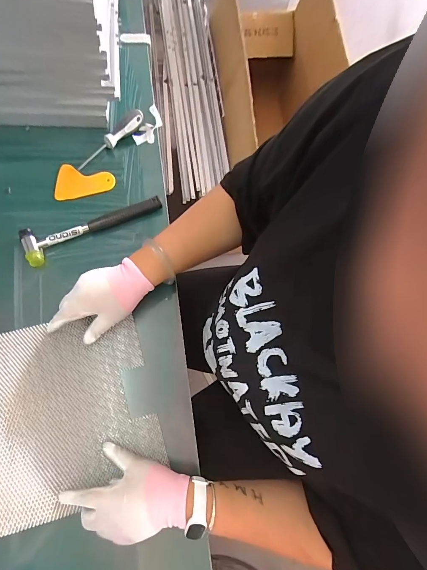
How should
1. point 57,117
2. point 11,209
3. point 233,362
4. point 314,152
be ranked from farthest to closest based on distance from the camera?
point 11,209 > point 57,117 > point 233,362 > point 314,152

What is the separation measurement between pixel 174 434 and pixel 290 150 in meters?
0.437

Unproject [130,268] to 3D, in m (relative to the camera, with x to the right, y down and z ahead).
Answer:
(-0.126, -0.018, 0.431)

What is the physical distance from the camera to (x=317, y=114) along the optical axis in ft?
0.915

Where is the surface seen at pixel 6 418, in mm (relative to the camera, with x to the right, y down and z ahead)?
(-308, 199, 376)

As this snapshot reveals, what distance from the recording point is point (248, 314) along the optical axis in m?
0.324

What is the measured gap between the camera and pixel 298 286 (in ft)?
0.953

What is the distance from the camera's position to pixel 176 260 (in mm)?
457

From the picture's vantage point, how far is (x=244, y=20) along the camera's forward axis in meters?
0.947

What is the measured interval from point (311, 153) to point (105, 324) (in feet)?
1.071

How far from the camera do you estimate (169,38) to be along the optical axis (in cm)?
92.9

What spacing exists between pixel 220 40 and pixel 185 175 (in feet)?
1.434

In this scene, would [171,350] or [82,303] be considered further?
[171,350]

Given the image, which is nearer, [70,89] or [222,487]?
[222,487]

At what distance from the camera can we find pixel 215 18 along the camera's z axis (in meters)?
0.955

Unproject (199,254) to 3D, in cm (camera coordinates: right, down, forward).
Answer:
(-2.7, -3.9, 46.9)

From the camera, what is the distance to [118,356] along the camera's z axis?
0.443 metres

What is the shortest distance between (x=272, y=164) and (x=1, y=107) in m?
0.504

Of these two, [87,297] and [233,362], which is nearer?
[233,362]

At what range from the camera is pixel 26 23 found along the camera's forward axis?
420 mm

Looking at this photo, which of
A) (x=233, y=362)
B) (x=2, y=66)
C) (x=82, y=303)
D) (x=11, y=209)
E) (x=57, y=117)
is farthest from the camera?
(x=11, y=209)

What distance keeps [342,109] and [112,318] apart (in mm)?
343

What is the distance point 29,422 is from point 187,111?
890 mm
